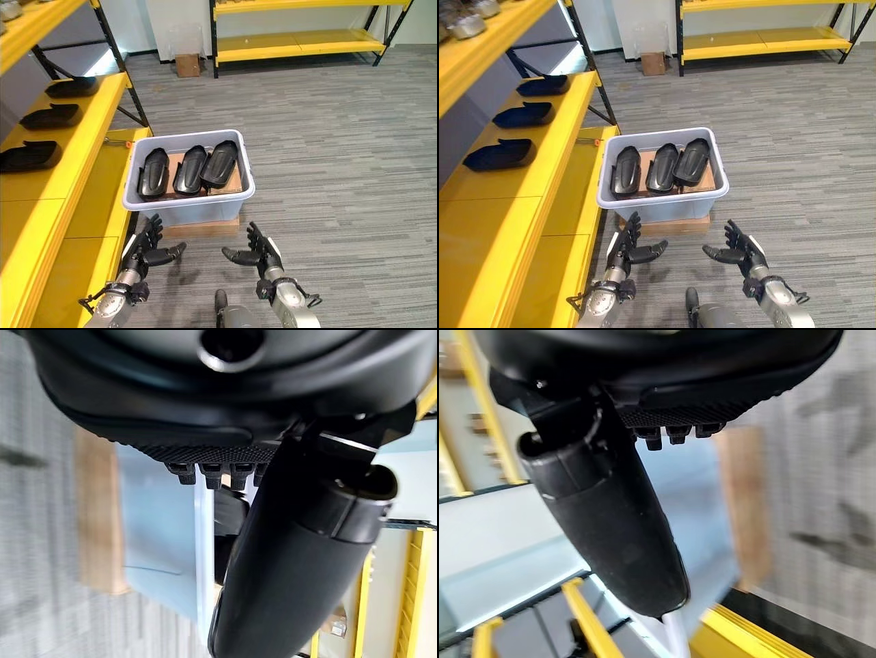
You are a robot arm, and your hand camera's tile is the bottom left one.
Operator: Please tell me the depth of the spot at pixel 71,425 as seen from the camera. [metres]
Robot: 0.562 metres
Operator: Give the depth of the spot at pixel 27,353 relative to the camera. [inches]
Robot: 18.4 inches
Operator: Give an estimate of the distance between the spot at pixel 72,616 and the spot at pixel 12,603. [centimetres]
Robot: 16.4 centimetres
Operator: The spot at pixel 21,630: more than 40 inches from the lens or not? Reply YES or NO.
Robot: NO
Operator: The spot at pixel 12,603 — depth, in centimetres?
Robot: 47.1 centimetres
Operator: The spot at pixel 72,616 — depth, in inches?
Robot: 23.4 inches
